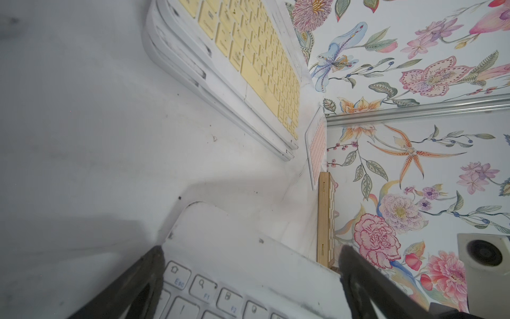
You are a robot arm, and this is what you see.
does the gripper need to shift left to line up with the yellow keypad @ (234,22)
Yes.
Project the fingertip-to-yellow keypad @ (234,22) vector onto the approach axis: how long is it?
11.4 cm.
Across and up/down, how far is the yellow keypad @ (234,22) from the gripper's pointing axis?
Left: 1.5 cm / up: 11.3 cm.
